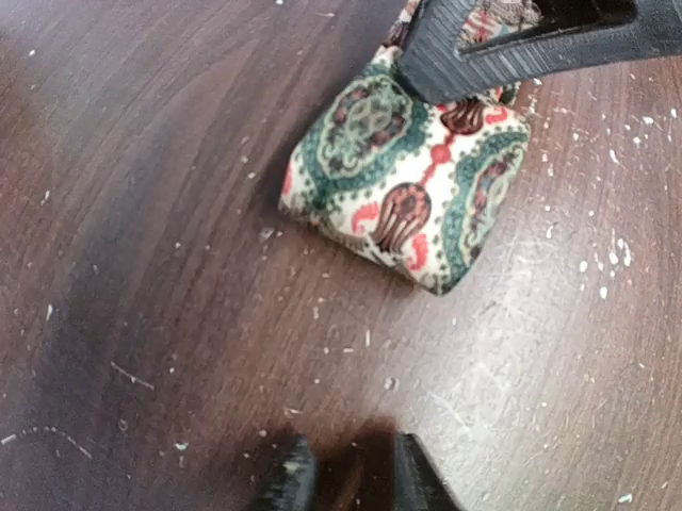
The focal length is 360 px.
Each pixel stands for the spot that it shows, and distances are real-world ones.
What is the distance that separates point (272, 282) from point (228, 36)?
108 millimetres

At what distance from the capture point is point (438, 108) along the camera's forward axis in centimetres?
8.4

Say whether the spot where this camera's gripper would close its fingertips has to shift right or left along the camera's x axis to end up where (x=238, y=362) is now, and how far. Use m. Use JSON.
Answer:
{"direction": "left", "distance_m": 0.034}

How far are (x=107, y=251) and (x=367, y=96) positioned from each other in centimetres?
9.8

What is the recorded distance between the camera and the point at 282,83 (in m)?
0.120

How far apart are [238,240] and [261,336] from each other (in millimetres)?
31

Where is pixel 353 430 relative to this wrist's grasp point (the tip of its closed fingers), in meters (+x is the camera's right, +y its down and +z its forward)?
(0.000, -0.004, 0.004)

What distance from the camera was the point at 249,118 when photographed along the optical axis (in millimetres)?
116

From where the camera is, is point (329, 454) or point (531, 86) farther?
point (531, 86)

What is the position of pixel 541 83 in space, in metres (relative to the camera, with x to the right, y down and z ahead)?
(0.083, -0.079, 0.127)

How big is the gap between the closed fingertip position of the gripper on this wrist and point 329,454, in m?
0.008

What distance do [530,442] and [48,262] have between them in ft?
0.601

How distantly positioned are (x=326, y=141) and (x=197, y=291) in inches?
2.35

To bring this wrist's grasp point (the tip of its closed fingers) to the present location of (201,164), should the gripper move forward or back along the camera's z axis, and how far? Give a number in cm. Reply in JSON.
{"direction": "forward", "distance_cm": 1.8}

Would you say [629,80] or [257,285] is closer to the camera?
[257,285]

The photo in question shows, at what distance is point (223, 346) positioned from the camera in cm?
10.1

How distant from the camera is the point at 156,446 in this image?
0.093 meters

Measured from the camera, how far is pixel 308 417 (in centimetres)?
9.8

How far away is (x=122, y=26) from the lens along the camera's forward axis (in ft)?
0.414

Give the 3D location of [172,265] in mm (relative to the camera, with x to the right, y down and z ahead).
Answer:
(-57, 0, 105)

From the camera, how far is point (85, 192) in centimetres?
10.8

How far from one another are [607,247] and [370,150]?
100 millimetres

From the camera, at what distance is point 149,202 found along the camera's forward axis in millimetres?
108

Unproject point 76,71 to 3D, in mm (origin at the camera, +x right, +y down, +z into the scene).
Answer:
(-133, -94, 120)
